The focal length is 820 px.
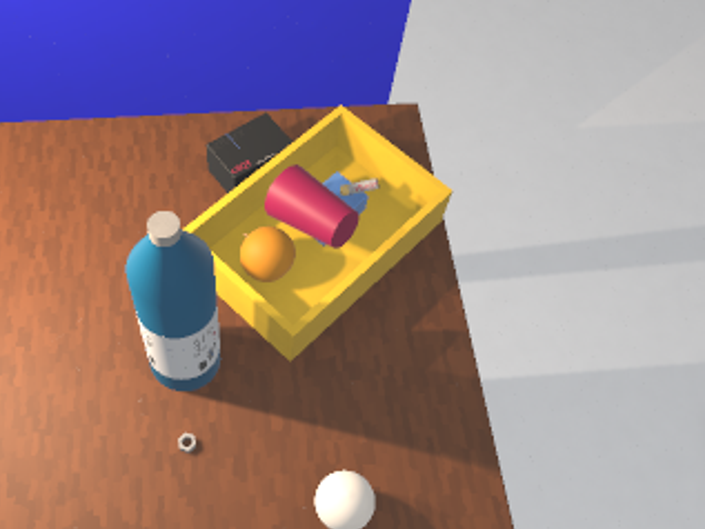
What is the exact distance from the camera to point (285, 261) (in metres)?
1.03

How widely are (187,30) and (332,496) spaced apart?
77.0 centimetres

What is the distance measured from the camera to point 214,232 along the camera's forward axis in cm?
106.6

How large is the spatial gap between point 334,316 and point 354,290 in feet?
0.14

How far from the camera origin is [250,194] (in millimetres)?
1075

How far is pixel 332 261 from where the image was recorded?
3.605 feet

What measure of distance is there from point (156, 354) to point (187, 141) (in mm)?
390

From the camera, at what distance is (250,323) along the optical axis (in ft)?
3.41

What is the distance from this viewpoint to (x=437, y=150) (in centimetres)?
241.4

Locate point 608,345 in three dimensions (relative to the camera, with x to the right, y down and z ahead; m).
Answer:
(0.649, 0.208, 2.157)

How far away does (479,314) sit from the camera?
7.084 feet

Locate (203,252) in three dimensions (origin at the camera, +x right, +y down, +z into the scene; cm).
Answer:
(-14.7, -1.2, 80.0)

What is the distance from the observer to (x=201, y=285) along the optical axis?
0.80m

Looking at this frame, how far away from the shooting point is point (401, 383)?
3.367ft

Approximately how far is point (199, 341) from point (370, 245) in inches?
12.71

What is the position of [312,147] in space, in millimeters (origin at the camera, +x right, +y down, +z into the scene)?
(-57, -161, 1134)
